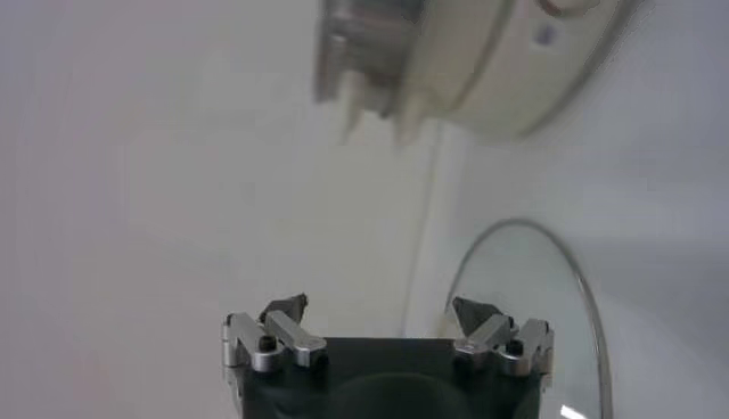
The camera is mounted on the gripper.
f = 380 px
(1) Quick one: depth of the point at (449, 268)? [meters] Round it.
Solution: ~0.53 m
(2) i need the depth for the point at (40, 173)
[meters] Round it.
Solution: ~0.64 m
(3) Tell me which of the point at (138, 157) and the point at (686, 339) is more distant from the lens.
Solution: the point at (138, 157)
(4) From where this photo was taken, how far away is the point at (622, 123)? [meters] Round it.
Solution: ~0.27 m
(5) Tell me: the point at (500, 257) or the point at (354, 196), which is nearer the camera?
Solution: the point at (500, 257)
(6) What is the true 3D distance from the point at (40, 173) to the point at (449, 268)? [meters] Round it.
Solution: ~0.70 m
